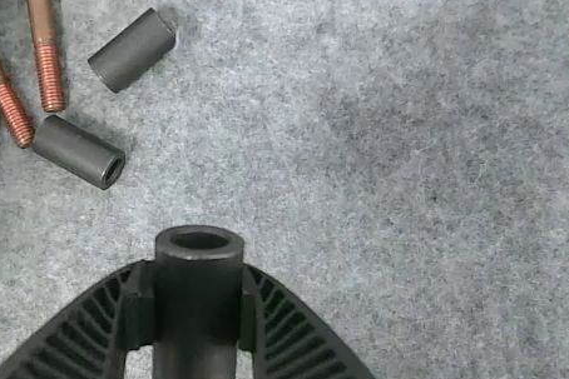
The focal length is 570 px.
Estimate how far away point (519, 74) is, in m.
0.220
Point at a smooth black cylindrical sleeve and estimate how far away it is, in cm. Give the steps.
Location: (146, 40)
Opposite edges: (100, 79), (166, 23)
Span in pixels = √((166 - 100)² + (79 - 23)²) = 87 px
Actual span ≈ 3.4 cm
Distance = focal length · actual span / span in pixels = 570 · 3.4 / 87 = 22.3 cm
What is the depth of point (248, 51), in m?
0.233
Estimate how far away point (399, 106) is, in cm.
22.4
